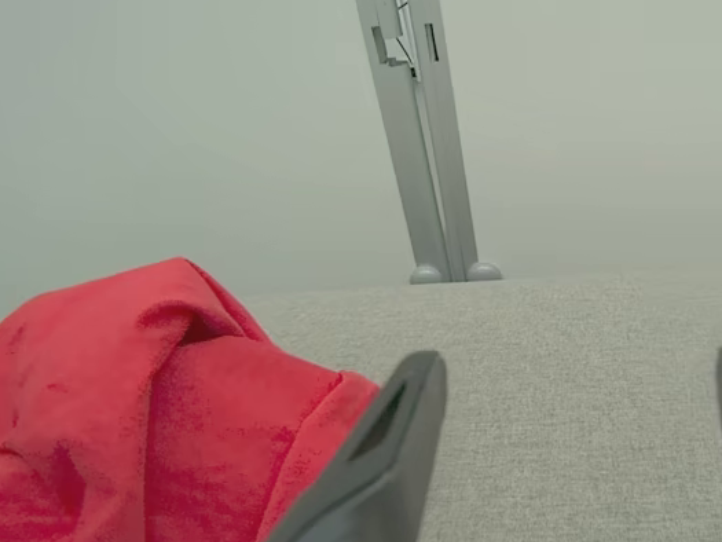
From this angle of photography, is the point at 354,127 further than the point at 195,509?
Yes

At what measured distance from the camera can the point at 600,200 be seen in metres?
0.707

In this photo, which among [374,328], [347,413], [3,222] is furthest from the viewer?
[3,222]

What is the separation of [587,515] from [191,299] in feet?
0.589

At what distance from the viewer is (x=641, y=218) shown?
70.0 centimetres

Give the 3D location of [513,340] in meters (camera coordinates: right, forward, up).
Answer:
(0.089, 0.394, -0.041)

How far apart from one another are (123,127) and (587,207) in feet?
1.677

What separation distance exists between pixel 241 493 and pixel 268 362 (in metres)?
0.055

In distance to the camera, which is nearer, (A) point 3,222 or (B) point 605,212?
(B) point 605,212

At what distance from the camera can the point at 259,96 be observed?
0.774m

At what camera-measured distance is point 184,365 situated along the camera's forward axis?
0.884ft

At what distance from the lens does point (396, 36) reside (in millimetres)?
700

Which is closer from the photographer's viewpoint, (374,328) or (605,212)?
(374,328)

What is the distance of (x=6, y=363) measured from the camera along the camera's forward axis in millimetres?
309

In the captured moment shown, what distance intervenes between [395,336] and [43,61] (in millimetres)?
586

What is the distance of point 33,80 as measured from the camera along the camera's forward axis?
84.6cm

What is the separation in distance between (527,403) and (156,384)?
17.1 centimetres

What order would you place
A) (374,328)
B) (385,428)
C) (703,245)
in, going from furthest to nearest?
1. (703,245)
2. (374,328)
3. (385,428)

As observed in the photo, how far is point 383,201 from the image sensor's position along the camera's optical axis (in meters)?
0.787

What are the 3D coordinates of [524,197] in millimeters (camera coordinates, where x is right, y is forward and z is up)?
(177, 735, 82)

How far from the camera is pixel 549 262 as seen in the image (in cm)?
75.8

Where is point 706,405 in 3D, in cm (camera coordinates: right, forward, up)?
(16.7, 30.2, -6.6)

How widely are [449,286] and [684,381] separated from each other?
0.635 ft
